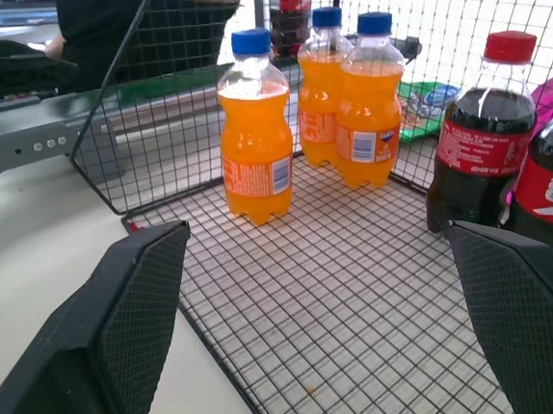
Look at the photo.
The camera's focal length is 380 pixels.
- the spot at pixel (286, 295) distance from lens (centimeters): 27.5
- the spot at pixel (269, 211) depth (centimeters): 33.5
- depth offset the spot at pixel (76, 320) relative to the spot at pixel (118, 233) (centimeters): -28.8
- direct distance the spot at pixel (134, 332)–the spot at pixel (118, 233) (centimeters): 30.4
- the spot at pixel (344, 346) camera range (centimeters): 23.7
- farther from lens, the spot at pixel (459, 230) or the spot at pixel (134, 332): spot at pixel (459, 230)
